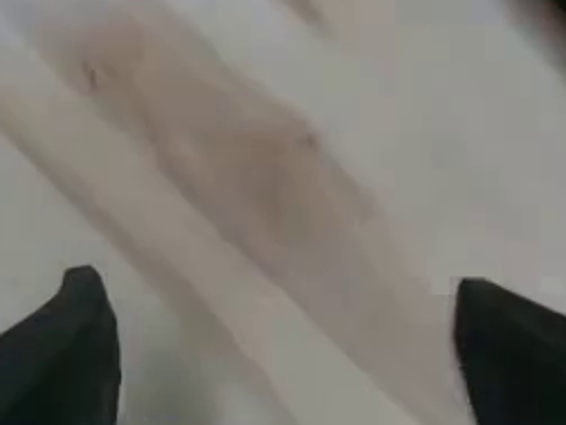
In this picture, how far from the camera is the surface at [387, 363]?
Around 18.0 cm.
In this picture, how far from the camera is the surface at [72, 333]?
Around 8.1 cm.
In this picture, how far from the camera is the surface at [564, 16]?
Around 17.9 cm.
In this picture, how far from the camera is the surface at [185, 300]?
Around 16.3 cm.
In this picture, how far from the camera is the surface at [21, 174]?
Around 14.9 cm.
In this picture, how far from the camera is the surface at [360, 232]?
Around 17.3 cm.
